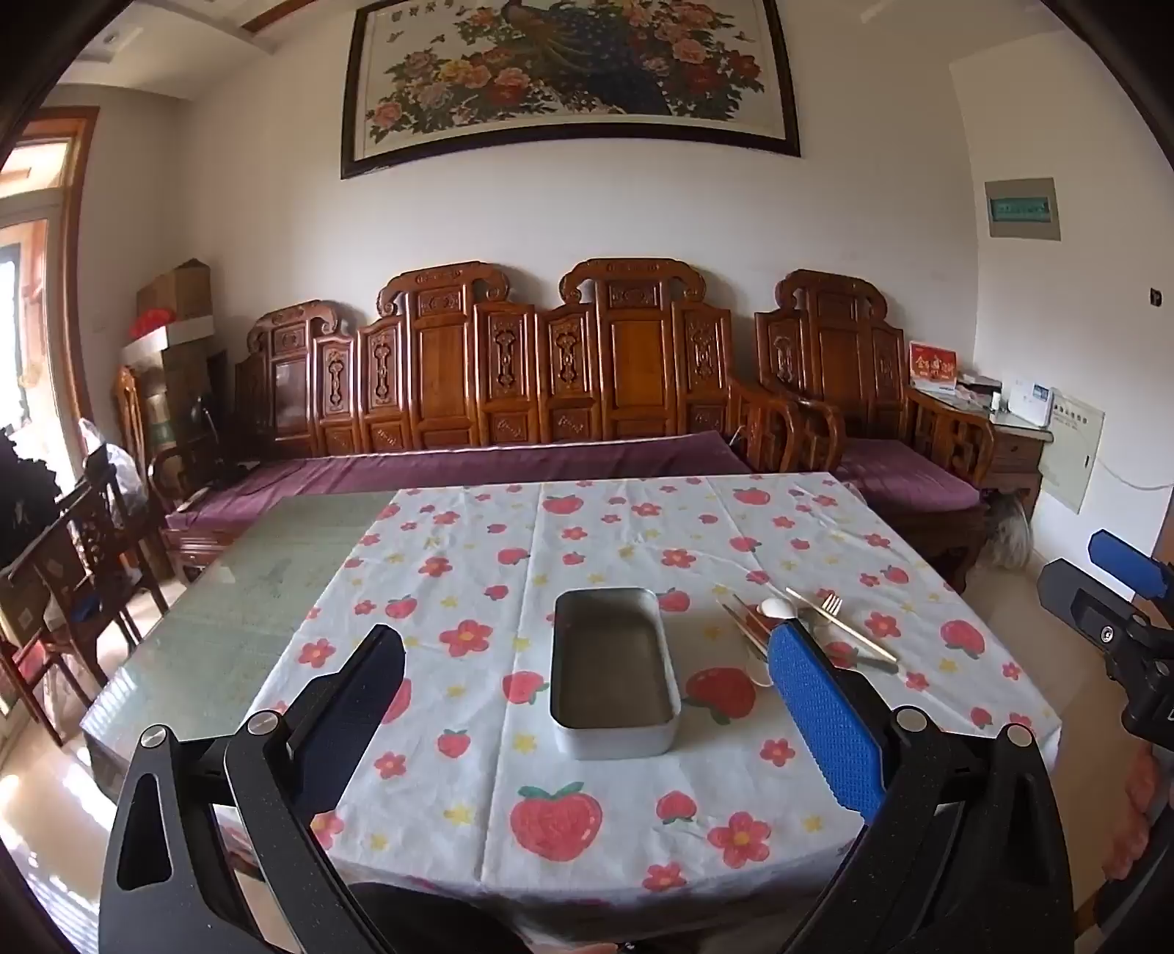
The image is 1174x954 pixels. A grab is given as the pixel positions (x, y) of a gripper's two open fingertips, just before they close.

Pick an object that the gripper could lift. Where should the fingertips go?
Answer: [[579, 772], [611, 724]]

